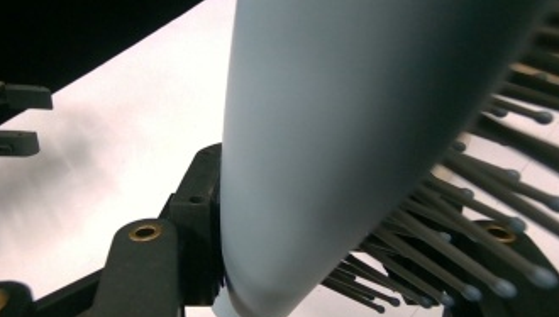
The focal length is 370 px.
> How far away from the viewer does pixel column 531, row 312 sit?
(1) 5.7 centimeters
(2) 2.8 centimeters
(1)
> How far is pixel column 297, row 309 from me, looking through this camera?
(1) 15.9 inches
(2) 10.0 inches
(2)
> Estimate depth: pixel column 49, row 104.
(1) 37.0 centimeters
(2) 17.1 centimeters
(1)
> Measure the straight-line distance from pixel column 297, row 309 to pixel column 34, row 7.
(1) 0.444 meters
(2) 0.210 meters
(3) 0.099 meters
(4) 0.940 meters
(4)
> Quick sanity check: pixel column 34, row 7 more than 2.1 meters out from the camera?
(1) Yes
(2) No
(2)
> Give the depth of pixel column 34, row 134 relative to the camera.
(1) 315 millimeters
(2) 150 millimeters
(1)
